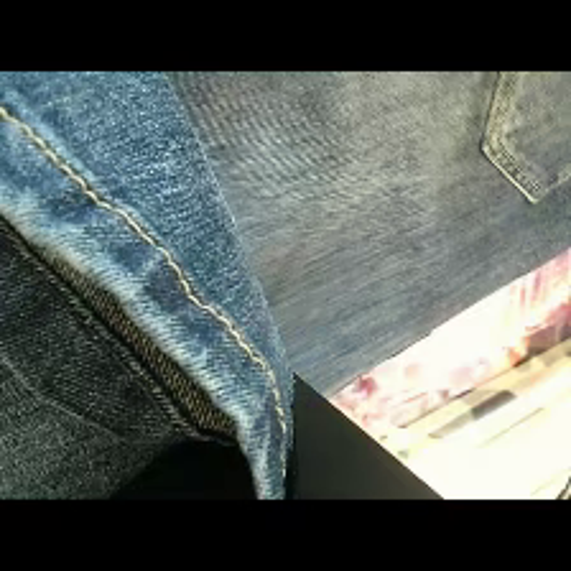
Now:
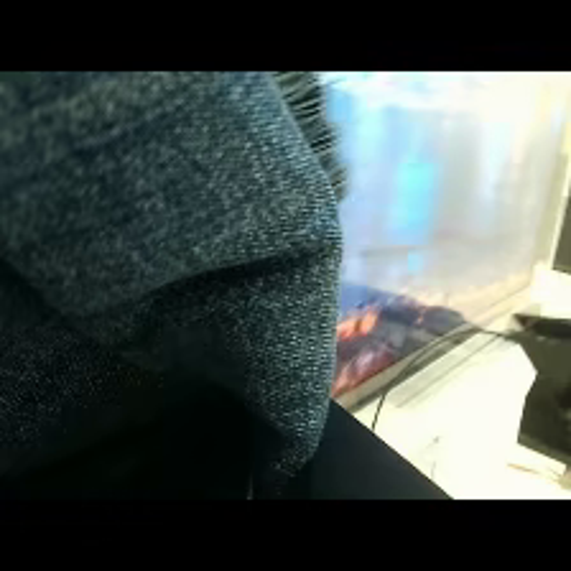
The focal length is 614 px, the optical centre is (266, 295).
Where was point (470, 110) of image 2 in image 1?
out of view
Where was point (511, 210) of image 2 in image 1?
out of view
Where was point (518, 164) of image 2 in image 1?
out of view
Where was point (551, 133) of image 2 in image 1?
out of view
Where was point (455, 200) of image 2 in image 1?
out of view
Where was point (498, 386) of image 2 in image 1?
out of view
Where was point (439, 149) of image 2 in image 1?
out of view
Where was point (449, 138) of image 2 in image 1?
out of view
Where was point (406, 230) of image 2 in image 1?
out of view
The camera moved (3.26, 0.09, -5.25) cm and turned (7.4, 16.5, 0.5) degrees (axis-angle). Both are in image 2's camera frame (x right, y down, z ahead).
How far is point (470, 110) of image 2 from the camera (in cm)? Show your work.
Match in image 1: out of view, so can't triangulate
Depth ≈ 62.8 cm
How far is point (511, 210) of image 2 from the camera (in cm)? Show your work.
Match in image 1: out of view, so can't triangulate
Depth ≈ 76.9 cm
